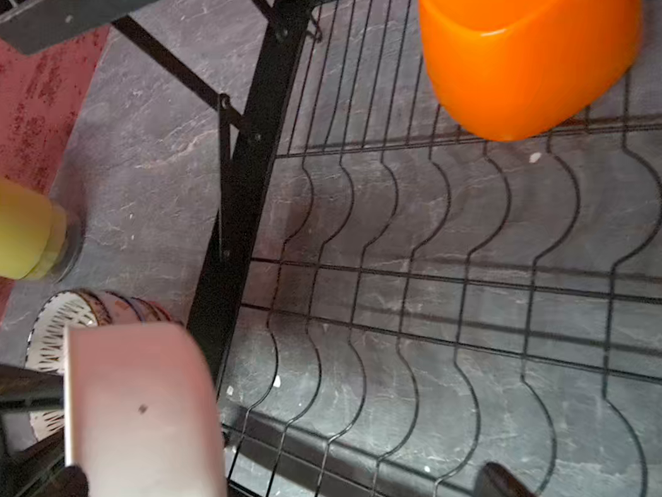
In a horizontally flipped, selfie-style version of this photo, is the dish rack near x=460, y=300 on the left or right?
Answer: left
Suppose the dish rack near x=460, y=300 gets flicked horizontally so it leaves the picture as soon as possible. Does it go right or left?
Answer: right
